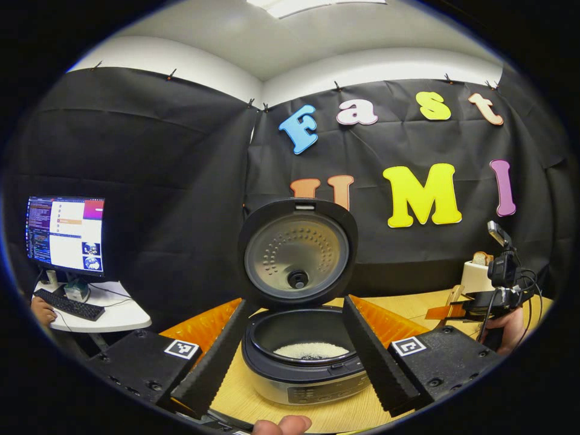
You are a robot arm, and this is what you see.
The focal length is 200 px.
Question: Range to the surface at (276, 304)? Answer in a sentence.
Answer: The camera is separated from the surface at (276, 304) by 13.4 inches.

Question: Looking at this photo, would you say the surface at (331, 116) is nearer to the camera than the surface at (449, 141)? True or false?
Answer: False.

Question: Give me the range from the camera to the surface at (446, 237). Answer in a sentence.
Answer: The surface at (446, 237) lies at roughly 22.6 inches from the camera.

Question: How far from the camera would you say the surface at (148, 172) is? Answer in a sentence.
Answer: Relative to the camera, the surface at (148, 172) sits at a depth of 26.3 inches.

Question: Which sits further from the lens, the surface at (408, 201) or the surface at (335, 214)? Answer in a sentence.
Answer: When the surface at (335, 214) and the surface at (408, 201) are compared by camera distance, the farther is the surface at (408, 201).

Question: need distance the surface at (148, 172) to the surface at (449, 141)
Answer in a sentence.
Answer: The actual distance between the surface at (148, 172) and the surface at (449, 141) is close to 52.8 inches.

Question: If you stretched a string from the surface at (408, 201) straight to the surface at (446, 237), how long would it be? Answer in a sentence.
Answer: The actual distance between the surface at (408, 201) and the surface at (446, 237) is close to 9.4 inches.

Question: distance from the surface at (276, 304) to the surface at (331, 116)? Answer in a sentence.
Answer: A string stretched from the surface at (276, 304) to the surface at (331, 116) would measure 39.5 inches.

